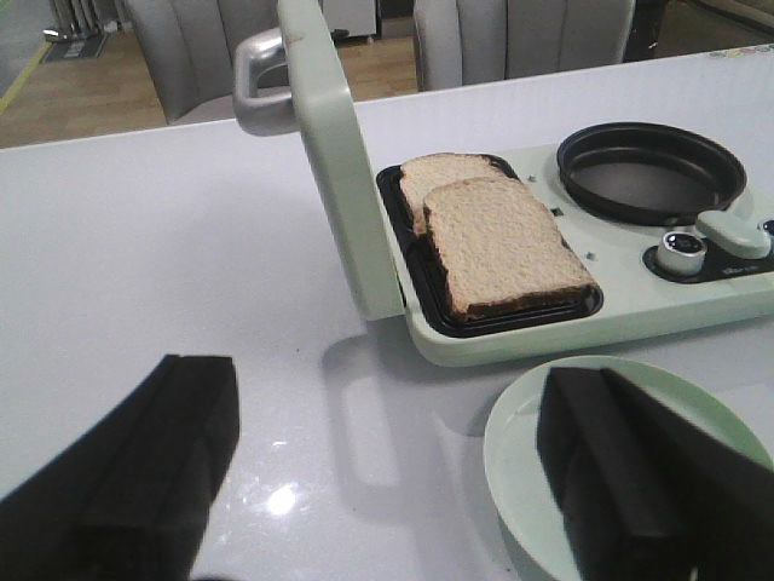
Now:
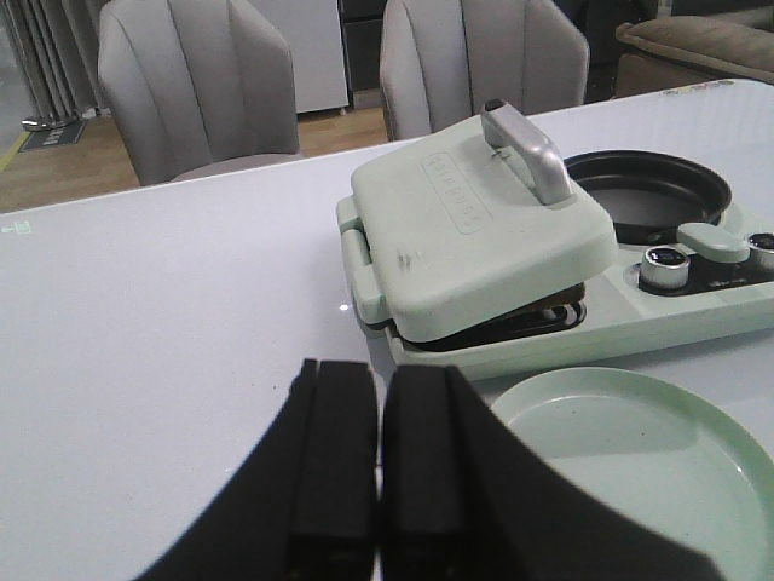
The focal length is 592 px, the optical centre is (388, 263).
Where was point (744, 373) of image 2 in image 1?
[749, 362]
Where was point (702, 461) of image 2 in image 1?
hidden
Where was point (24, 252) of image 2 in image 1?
[54, 185]
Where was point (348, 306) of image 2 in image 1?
hidden
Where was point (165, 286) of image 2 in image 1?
[191, 231]
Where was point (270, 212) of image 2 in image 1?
[295, 160]
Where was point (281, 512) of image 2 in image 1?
on the gripper
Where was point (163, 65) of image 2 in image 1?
out of view
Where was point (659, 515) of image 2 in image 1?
hidden
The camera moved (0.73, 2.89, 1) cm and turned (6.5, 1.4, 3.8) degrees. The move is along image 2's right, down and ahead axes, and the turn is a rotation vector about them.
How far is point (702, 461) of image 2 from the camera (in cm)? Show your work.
Same point in image 1: hidden, so can't triangulate
Estimated depth: about 38.7 cm
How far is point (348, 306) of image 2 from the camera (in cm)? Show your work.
Same point in image 1: hidden, so can't triangulate
Estimated depth: about 57.1 cm
